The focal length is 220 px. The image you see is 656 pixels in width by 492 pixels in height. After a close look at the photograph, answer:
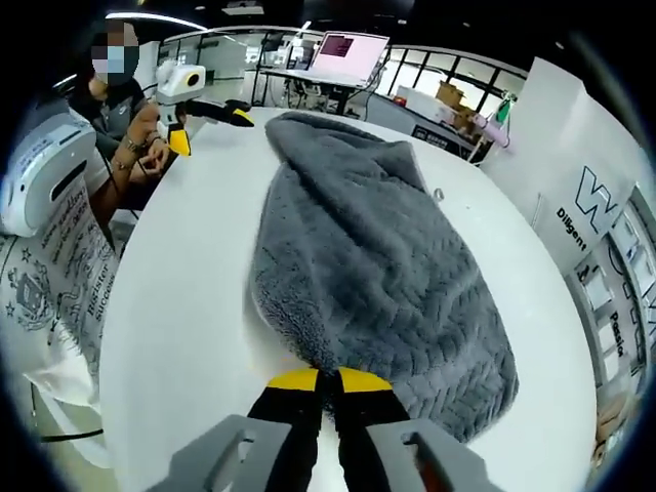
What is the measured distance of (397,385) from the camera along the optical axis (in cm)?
14.2

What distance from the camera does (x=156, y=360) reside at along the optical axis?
118 mm

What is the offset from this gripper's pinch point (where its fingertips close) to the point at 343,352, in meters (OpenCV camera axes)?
(0.001, 0.013, 0.028)

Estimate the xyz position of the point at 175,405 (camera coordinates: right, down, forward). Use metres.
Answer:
(-0.113, 0.105, 0.104)

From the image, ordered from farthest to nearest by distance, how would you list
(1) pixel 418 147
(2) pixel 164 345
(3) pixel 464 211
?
(1) pixel 418 147, (3) pixel 464 211, (2) pixel 164 345

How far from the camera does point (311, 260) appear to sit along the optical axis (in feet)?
0.657

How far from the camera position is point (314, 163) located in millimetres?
305

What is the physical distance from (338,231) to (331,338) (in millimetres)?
122

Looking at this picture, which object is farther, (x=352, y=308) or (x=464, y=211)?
(x=464, y=211)

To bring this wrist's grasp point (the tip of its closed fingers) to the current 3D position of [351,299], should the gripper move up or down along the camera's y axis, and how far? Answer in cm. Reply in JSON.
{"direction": "up", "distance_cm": 2.3}

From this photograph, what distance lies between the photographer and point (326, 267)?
203 millimetres

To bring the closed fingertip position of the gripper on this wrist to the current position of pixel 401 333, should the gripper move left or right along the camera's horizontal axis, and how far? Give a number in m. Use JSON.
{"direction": "right", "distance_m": 0.052}

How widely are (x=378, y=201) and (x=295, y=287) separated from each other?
7.46 inches

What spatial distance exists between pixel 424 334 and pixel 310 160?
28.7 cm

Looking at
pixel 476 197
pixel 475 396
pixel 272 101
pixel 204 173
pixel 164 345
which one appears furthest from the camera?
pixel 272 101

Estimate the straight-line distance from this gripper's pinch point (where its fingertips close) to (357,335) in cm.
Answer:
4.2

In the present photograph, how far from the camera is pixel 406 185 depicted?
34.9cm

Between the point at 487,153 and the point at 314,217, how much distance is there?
3.036 meters

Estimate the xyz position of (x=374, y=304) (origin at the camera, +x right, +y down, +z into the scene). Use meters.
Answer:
(0.041, 0.037, 0.187)

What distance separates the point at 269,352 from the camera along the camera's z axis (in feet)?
0.503

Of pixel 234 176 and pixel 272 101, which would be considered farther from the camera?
pixel 272 101

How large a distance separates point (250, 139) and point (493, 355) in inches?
20.81

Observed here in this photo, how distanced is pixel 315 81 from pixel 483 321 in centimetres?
71.9

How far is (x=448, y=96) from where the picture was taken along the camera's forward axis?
1.885m

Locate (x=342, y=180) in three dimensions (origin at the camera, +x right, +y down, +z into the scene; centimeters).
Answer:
(2.1, -11.8, 29.5)

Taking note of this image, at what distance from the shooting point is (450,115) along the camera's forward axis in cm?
184.2

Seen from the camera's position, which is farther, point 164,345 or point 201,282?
point 201,282
